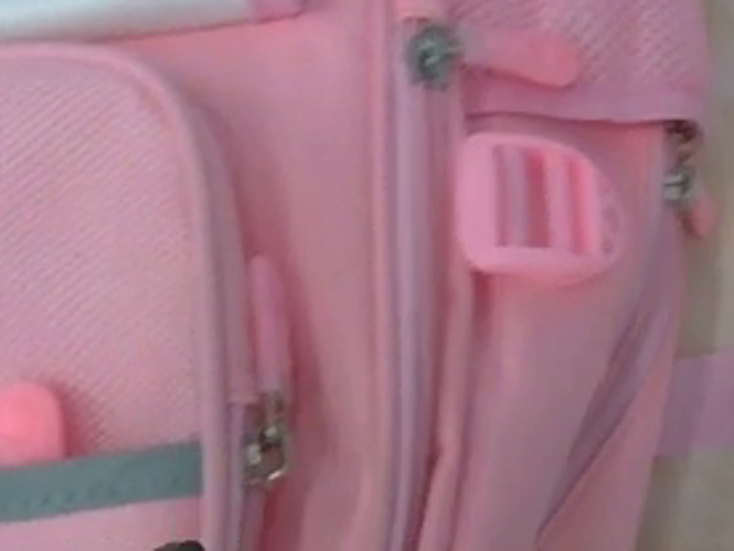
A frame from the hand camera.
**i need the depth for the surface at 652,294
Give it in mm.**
Estimated at 279mm.

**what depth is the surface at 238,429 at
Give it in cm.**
21.4cm.

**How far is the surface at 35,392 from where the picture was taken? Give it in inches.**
It's about 8.9in away.

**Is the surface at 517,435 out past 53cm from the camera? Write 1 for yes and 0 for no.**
0

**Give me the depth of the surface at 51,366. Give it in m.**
Looks like 0.228m.

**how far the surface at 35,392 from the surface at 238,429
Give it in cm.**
Best guess: 3.9cm.

